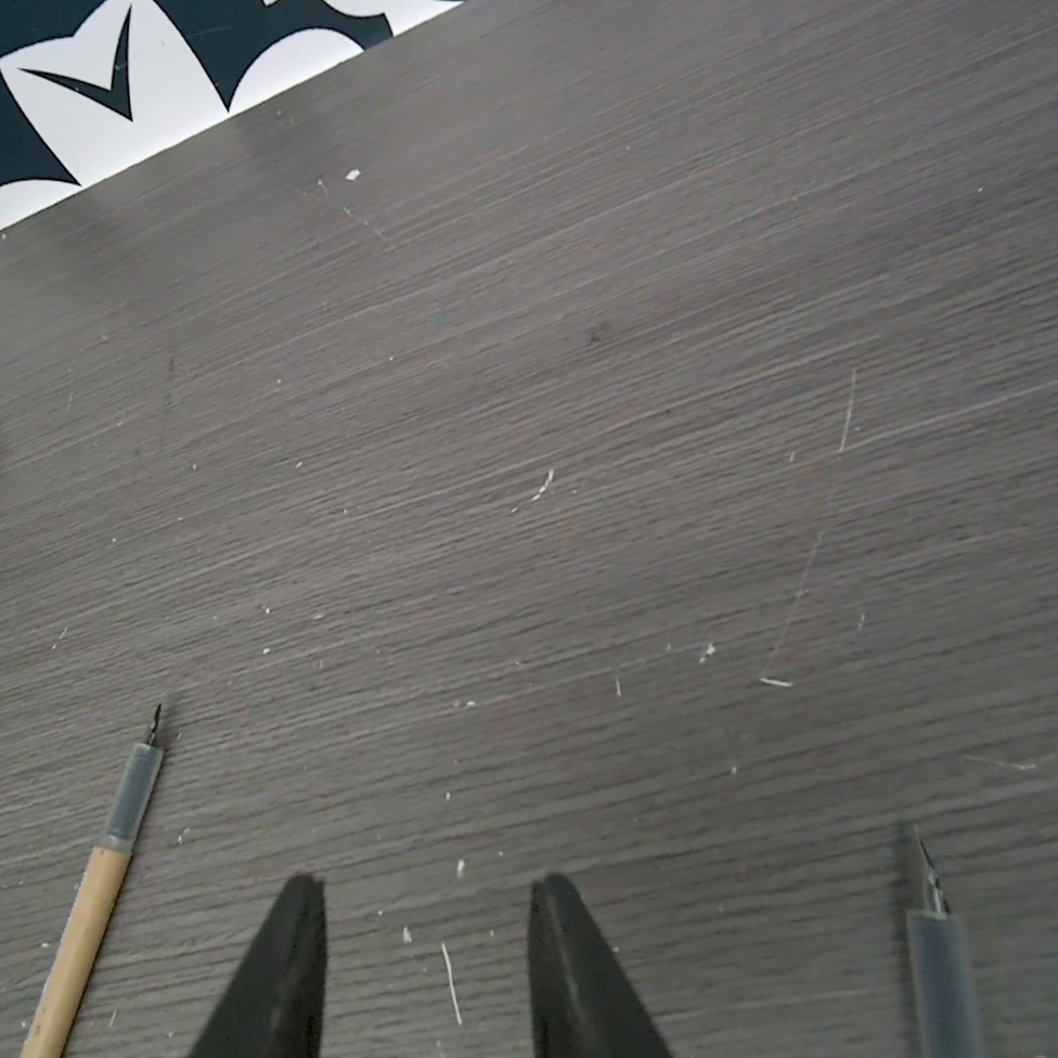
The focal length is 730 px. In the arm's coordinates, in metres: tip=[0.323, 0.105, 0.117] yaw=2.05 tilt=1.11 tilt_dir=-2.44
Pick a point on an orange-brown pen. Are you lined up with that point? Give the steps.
Orange-brown pen: pixel (946, 1007)
Spot straight below the gripper: (604, 957)
Gap right in the picture ≈ 0.069 m
Gap up in the picture ≈ -0.011 m
Picture right, in the arm's axes = (cos(yaw), sin(yaw)) = (cos(2.05), sin(2.05)) = (-0.461, 0.887)
Picture up, in the arm's axes = (-sin(yaw), cos(yaw)) = (-0.887, -0.461)
Move = gap right * picture right + gap up * picture up = 0.069 * (-0.461, 0.887) + (-0.011) * (-0.887, -0.461) = (-0.022, 0.066) m
Target = tip + move = (0.323, 0.105) + (-0.022, 0.066) = (0.301, 0.171) m
Distance to move = sqrt((-0.022)^2 + 0.066^2) = 0.070 m
Lined up (within 0.02 m)? 0.070 >= 0.02, so no
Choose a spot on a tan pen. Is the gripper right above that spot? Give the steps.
Tan pen: pixel (79, 950)
Spot straight below the gripper: (604, 957)
Gap right in the picture ≈ -0.154 m
Gap up in the picture ≈ 0.007 m
Picture right, in the arm's axes = (cos(yaw), sin(yaw)) = (cos(2.05), sin(2.05)) = (-0.461, 0.887)
Picture up, in the arm's axes = (-sin(yaw), cos(yaw)) = (-0.887, -0.461)
Move = gap right * picture right + gap up * picture up = -0.154 * (-0.461, 0.887) + 0.007 * (-0.887, -0.461) = (0.065, -0.140) m
Target = tip + move = (0.323, 0.105) + (0.065, -0.140) = (0.388, -0.035) m
Distance to move = sqrt(0.065^2 + (-0.140)^2) = 0.154 m
Lined up (within 0.02 m)? 0.154 >= 0.02, so no
